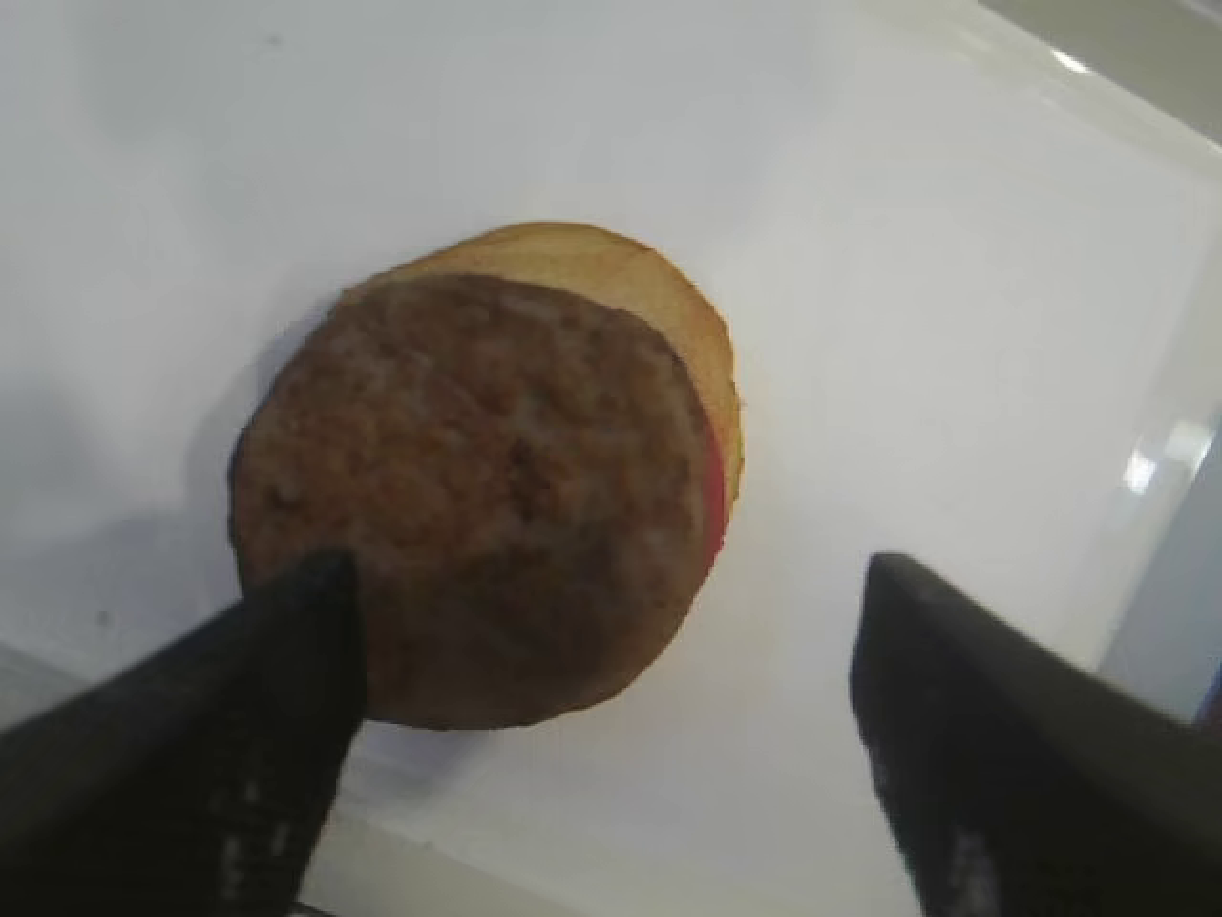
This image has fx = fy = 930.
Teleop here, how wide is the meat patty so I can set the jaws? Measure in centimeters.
8.9

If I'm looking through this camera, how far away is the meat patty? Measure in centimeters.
17.1

